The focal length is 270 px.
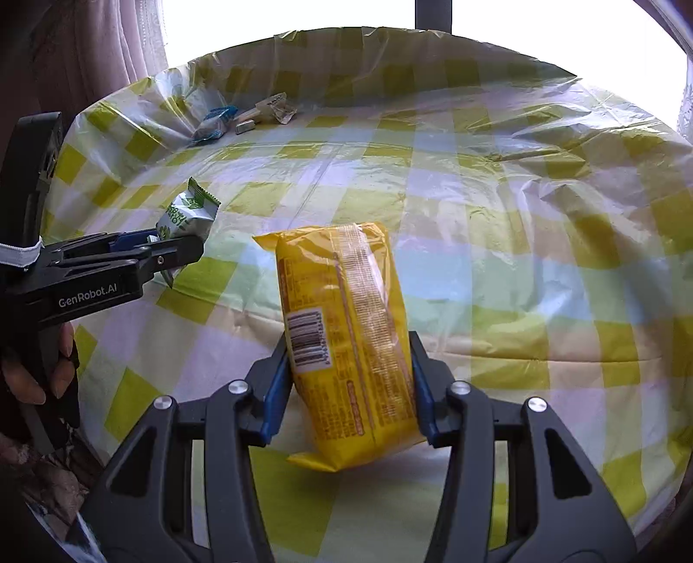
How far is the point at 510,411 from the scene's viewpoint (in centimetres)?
6.6

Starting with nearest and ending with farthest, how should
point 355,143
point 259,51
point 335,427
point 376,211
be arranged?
1. point 335,427
2. point 376,211
3. point 355,143
4. point 259,51

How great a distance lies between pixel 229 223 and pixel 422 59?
0.392 metres

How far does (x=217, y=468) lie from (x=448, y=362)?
12.4cm

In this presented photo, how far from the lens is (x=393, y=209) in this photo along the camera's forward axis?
0.717 ft

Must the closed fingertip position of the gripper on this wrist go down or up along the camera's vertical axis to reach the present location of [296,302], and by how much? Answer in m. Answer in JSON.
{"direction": "up", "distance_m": 0.025}

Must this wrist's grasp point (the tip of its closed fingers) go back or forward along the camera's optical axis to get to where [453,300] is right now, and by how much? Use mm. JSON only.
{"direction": "forward", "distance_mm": 30}

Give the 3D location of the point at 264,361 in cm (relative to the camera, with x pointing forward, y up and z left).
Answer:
(9.2, -3.4, 3.2)

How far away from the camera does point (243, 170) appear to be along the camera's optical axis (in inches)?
11.27

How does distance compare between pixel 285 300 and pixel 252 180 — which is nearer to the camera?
pixel 285 300

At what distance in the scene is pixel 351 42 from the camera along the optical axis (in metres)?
0.335

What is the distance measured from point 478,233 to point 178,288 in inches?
9.51

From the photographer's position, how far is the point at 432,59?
31.8cm

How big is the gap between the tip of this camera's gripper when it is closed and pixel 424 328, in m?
0.046

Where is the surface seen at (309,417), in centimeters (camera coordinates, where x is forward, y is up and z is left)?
(8.4, -5.3, 1.5)

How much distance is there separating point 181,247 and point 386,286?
0.131 metres

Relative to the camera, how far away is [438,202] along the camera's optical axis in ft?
0.730

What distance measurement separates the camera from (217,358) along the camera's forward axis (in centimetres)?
14.1

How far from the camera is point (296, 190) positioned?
244mm

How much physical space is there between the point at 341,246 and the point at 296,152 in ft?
0.812

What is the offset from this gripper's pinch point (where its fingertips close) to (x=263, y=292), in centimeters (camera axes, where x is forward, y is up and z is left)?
(4.1, 2.1, 5.9)

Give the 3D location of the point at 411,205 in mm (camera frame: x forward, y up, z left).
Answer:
(221, 55, -53)

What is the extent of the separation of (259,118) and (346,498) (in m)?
0.509

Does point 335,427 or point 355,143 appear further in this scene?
point 355,143

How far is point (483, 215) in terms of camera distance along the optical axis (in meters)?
0.210

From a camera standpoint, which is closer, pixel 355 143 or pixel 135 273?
pixel 135 273

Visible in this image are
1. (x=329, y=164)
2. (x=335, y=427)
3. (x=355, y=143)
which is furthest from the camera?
(x=355, y=143)
